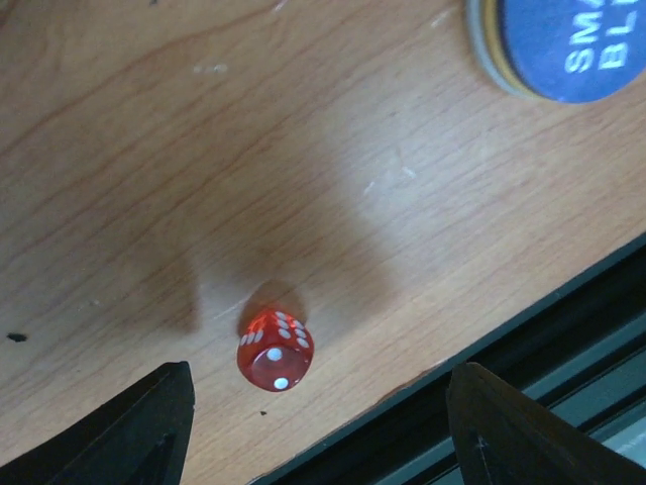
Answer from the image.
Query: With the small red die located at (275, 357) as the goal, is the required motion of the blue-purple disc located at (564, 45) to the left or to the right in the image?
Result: left
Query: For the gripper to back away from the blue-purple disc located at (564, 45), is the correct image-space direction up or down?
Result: down
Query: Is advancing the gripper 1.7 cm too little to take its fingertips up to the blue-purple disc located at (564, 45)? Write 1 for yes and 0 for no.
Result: 1
